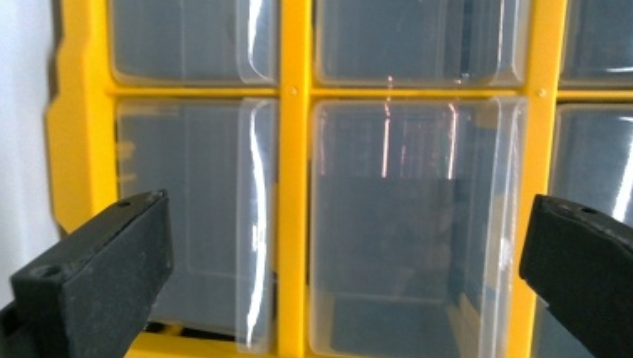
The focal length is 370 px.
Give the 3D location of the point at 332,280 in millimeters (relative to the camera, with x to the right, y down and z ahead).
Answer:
(7, 45, 162)

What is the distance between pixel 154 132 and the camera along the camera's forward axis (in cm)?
16.9

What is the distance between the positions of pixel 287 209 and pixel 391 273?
5.3 cm

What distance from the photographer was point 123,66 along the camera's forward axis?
166 millimetres

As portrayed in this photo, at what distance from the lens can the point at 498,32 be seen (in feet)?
0.449

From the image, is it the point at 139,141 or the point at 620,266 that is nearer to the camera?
the point at 620,266

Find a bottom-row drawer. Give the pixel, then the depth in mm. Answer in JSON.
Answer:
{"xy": [411, 233], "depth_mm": 155}

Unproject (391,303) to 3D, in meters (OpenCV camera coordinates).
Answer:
(0.033, 0.055, 0.160)

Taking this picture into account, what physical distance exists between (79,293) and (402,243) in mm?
125

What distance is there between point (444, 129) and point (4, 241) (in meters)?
0.185

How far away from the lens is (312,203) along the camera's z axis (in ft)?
0.517

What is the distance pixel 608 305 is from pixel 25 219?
0.201m

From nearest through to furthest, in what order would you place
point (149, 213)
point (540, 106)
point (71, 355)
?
point (71, 355) → point (149, 213) → point (540, 106)

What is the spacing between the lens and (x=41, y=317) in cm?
5.3

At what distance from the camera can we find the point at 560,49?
13.5cm

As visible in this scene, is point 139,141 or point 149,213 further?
point 139,141

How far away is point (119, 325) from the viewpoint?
0.220 ft

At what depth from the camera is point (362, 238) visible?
6.22 inches
